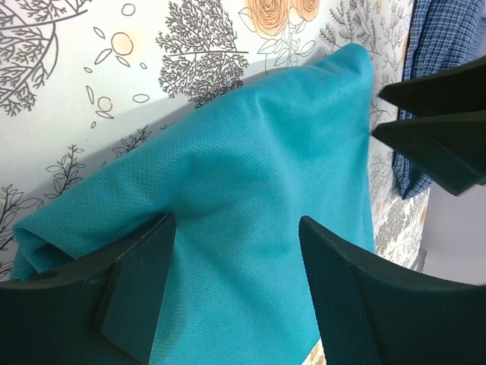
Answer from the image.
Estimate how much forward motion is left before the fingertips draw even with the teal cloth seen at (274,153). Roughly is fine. about 4cm
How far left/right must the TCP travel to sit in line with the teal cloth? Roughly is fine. 2cm to the right
